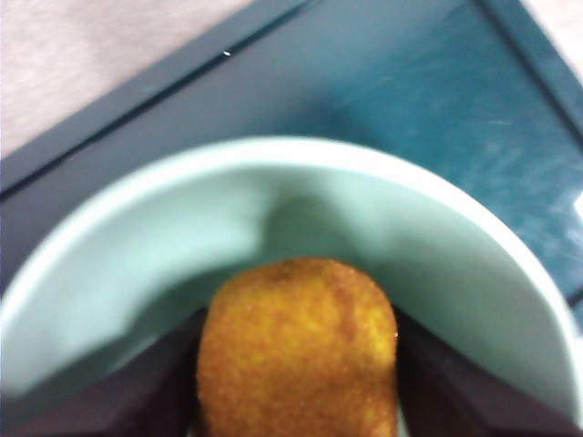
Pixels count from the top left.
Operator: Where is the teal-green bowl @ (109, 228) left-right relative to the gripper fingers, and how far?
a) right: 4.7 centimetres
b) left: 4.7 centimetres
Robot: b)
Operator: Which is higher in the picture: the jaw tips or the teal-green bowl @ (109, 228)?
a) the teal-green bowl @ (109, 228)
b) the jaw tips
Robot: a)
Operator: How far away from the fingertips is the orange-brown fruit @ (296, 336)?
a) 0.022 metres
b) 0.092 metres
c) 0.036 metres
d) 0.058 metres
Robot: c)
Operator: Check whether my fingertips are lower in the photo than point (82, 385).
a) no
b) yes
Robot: a)
